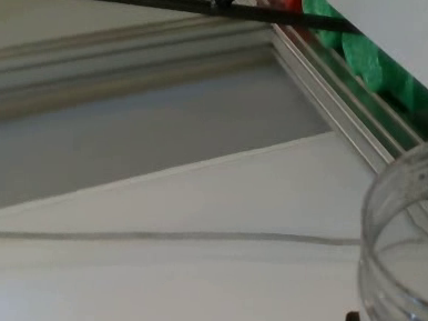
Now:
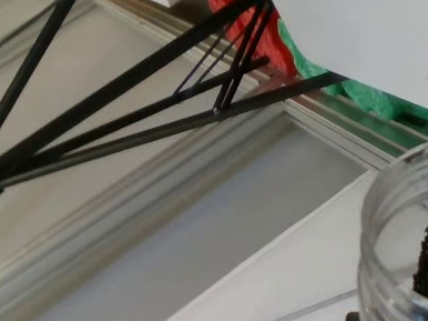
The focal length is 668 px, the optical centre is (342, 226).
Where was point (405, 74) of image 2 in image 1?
[420, 46]
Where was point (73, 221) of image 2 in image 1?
[15, 55]
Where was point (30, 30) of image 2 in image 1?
out of view
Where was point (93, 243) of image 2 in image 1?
[26, 87]
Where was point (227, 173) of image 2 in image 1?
[191, 77]
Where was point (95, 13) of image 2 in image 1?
out of view
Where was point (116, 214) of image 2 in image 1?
[62, 68]
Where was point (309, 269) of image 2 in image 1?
[241, 199]
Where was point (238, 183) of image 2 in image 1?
[199, 91]
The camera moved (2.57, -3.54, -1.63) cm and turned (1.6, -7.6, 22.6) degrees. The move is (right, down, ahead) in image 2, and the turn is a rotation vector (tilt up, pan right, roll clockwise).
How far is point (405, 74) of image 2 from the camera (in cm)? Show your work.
Match in image 1: (420, 46)
Lens distortion: small
With the camera's turn undone = (420, 46) rotated by (-1.6, 7.6, -22.6) degrees = (435, 29)
Parallax in y = 29 − 74 = -45 px
Pixels from centre = 29 − 226 = -197 px
Depth = (focal length × move down − pixels from centre × move ahead) ÷ parallax = (668 × (-3.54) − (-197) × (-1.63)) ÷ (-45) = (-2364.72 − 321.11) ÷ (-45) = -2685.83 ÷ (-45) = 59.7 cm
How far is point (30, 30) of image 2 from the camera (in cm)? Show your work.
Match in image 1: out of view, so can't triangulate
Depth ≈ 219.9 cm
